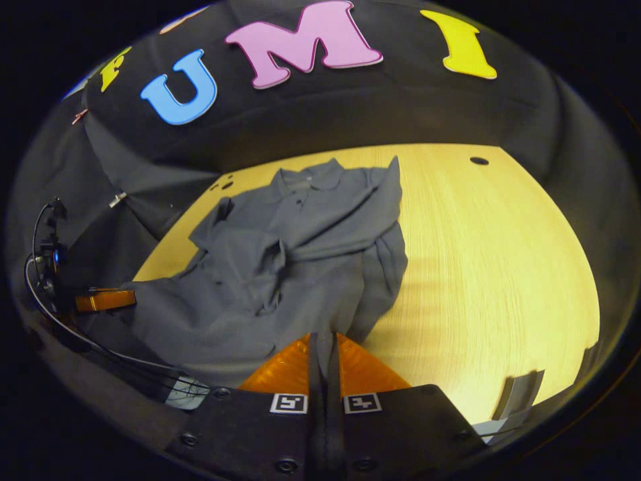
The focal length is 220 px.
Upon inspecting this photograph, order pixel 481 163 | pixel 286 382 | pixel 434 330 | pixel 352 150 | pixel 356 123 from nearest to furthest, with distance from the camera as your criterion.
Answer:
1. pixel 286 382
2. pixel 434 330
3. pixel 481 163
4. pixel 356 123
5. pixel 352 150

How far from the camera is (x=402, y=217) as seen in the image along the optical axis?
0.35 metres

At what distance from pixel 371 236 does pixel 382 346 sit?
167mm

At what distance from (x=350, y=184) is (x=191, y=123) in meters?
0.63

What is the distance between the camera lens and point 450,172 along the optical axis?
405 mm

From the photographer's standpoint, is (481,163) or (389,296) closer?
(389,296)

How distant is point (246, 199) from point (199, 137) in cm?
40.8

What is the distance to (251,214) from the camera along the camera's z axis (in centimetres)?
46.7

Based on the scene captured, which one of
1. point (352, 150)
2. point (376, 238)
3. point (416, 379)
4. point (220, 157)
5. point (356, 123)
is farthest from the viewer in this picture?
point (220, 157)

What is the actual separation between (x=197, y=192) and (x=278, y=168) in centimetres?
48.0

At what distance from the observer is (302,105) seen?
0.49 m

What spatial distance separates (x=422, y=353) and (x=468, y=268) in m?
0.14

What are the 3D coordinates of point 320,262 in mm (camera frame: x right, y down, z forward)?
(1, 34, 283)

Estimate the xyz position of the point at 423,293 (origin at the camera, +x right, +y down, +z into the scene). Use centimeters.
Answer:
(12.9, 7.4, 23.9)

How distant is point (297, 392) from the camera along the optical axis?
0.228 ft

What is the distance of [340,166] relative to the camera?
54.2 centimetres

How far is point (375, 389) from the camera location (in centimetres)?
6.9

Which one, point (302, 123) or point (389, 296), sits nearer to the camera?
point (389, 296)

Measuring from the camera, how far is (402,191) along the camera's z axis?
0.41 metres

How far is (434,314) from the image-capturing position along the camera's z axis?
0.21m

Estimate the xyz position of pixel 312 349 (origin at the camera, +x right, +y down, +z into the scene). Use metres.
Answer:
(-0.005, 0.075, 0.114)

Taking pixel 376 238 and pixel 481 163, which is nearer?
pixel 376 238

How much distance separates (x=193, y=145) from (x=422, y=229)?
0.84 metres
